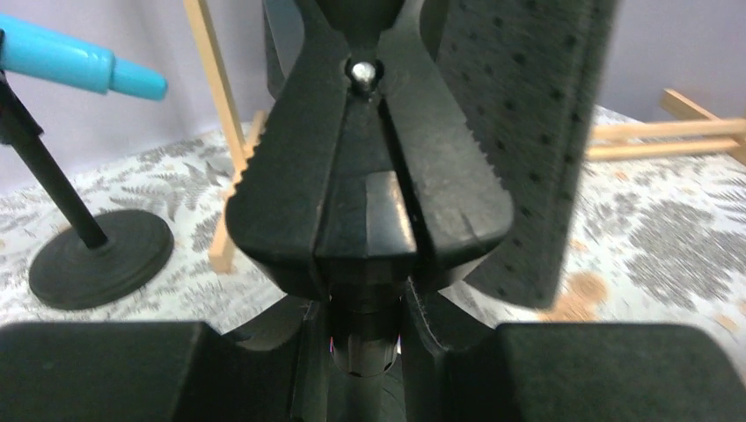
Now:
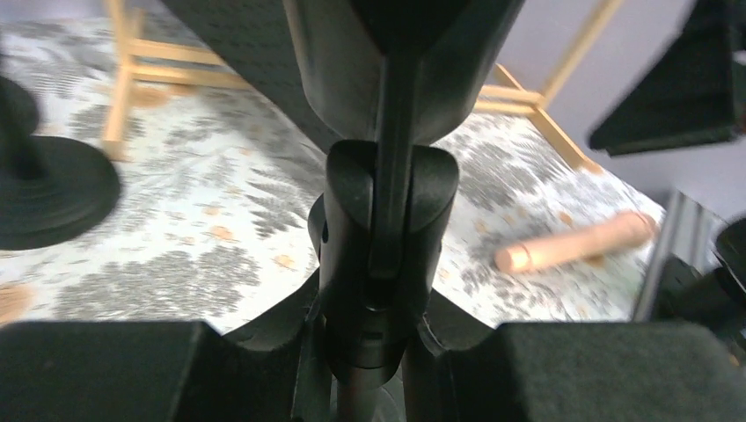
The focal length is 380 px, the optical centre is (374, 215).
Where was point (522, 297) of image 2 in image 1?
out of view
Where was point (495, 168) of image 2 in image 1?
[686, 237]
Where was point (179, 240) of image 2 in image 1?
hidden
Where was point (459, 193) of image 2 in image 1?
[627, 283]
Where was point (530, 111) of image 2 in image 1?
[732, 144]
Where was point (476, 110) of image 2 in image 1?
[642, 156]
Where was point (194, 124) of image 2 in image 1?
hidden
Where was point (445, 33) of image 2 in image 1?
moved
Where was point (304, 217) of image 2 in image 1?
hidden
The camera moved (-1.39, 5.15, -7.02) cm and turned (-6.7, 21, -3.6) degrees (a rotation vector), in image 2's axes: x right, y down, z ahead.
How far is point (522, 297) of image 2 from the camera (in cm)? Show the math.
Same point in image 1: out of view, so can't triangulate
Estimated depth ≈ 36.8 cm
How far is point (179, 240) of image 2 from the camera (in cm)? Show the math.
Same point in image 1: hidden, so can't triangulate
Estimated depth ≈ 30.1 cm
